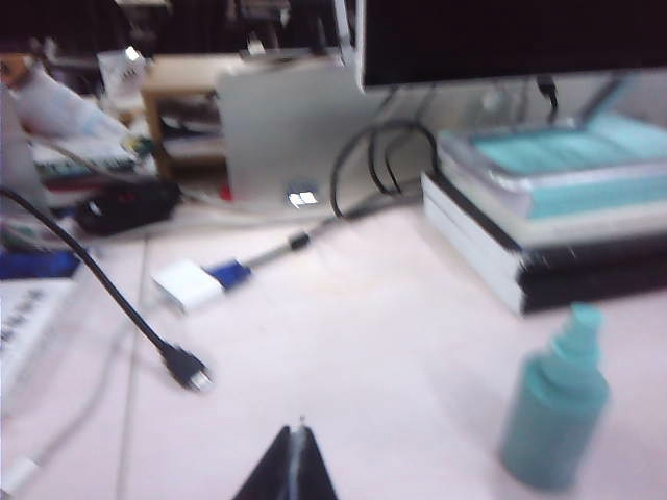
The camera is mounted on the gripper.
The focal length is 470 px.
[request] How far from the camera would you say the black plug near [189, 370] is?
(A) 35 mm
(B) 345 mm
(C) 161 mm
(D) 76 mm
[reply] B
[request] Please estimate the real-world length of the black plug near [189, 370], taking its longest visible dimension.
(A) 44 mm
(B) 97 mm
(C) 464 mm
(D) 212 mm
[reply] A
